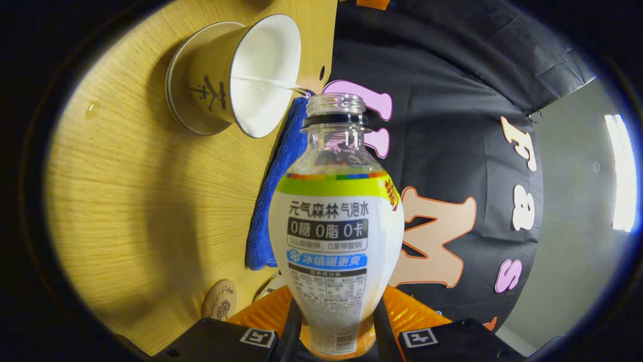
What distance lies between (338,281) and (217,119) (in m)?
0.137

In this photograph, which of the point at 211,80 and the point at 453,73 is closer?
the point at 211,80

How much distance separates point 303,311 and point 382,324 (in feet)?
0.135

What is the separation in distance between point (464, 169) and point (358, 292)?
77.8cm

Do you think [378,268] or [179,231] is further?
[179,231]

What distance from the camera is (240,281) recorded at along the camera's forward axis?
25.8 cm

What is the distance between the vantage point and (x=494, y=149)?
0.649m

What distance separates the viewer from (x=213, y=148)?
0.163 meters

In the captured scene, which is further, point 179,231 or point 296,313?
point 179,231

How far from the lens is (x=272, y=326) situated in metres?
0.065

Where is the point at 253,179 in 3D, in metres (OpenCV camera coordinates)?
(-0.097, -0.003, 0.271)

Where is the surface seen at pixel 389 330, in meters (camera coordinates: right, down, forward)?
(0.028, 0.073, 0.059)

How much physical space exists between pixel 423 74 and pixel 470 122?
343 mm

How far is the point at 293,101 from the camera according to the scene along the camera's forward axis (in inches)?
14.15

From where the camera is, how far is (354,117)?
0.247 ft

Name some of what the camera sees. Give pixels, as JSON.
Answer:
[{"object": "water bottle", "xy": [335, 238]}]

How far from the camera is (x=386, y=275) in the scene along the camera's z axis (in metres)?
0.071

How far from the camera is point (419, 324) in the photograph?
59mm
